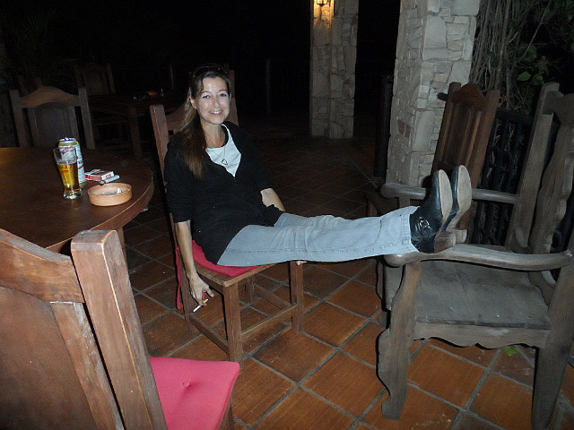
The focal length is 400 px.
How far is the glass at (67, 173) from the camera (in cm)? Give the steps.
Endpoints: (63, 147), (75, 199)
Physical size ≈ 17.5 cm
Apparent size = √((75 - 63)² + (199 - 147)²) = 53 px
Depth = focal length × physical size / apparent size = 400 × 17.5 / 53 = 132.1 cm
